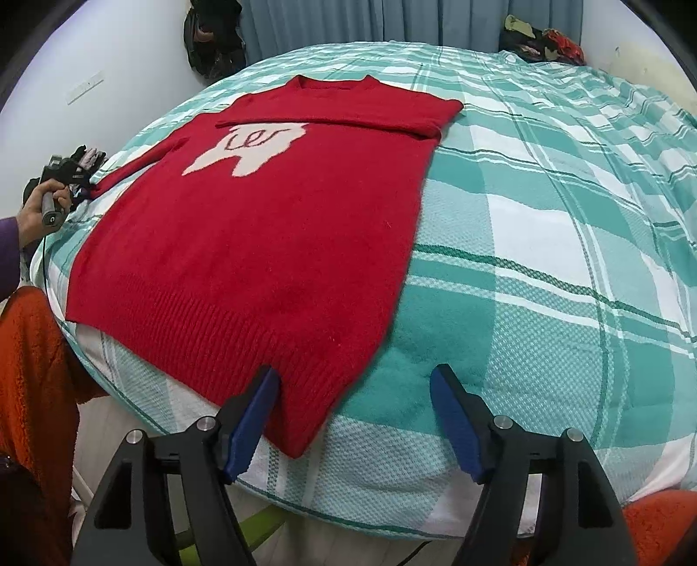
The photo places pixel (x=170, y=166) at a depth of 23.3 cm.
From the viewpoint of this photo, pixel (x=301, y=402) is 10.9 cm away.
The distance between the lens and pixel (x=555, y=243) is 13.9 cm.
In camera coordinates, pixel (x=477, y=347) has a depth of 10.9 cm.
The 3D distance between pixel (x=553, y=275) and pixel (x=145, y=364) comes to 25.9 cm.
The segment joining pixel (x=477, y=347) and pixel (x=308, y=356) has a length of 7.6 cm.
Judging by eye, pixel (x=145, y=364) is 13.2 cm from the camera.
